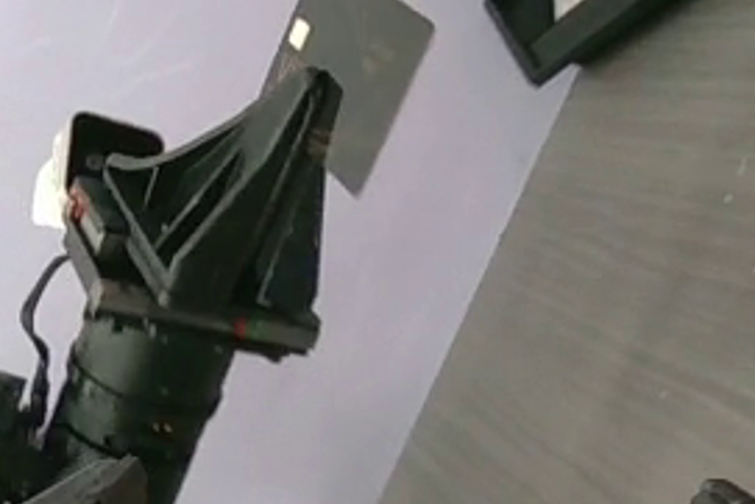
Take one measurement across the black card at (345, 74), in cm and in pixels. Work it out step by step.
Physical size ≈ 4.4 cm
Endpoints: (282, 46), (402, 100)
Size in pixels = sqrt((402 - 282)^2 + (100 - 46)^2) = 132 px
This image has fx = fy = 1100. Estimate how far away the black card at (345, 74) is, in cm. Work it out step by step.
Depth = focal length * physical size / size in pixels = 1100 * 4.4 / 132 = 36.7 cm
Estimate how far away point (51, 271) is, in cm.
71.0
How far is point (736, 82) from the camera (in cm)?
56.2
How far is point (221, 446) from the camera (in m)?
0.813
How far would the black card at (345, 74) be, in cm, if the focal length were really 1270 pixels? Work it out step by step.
Depth = focal length * physical size / size in pixels = 1270 * 4.4 / 132 = 42.3 cm
